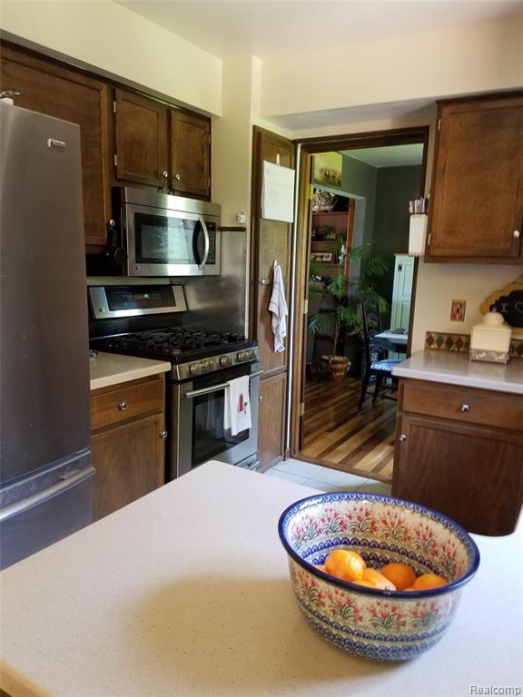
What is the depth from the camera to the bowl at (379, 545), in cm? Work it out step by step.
Edges: (288, 566), (479, 566)
True size across the view ≈ 27.8 cm
Size in pixels = 479 − 288 = 191 px
Focal length ≈ 520 px
Depth = focal length × true size ÷ size in pixels = 520 × 27.8 ÷ 191 = 75.7 cm
